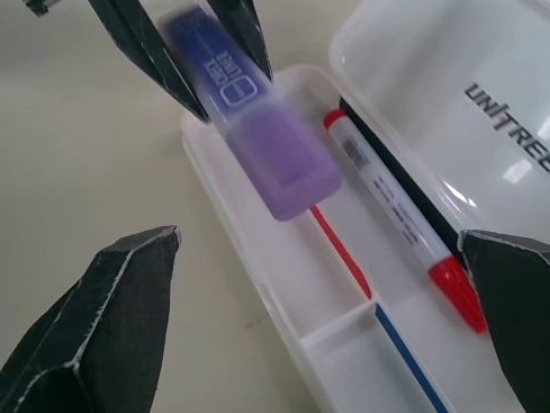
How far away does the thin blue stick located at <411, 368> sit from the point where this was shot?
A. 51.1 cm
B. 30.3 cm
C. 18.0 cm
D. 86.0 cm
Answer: C
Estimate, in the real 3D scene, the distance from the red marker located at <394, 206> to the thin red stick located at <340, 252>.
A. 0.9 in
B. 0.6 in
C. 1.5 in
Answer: C
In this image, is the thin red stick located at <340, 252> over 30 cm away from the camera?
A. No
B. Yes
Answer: A
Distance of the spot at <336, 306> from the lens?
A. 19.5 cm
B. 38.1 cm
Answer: A
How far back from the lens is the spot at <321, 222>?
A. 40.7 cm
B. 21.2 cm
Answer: B
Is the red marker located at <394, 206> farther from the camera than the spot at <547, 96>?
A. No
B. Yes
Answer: B
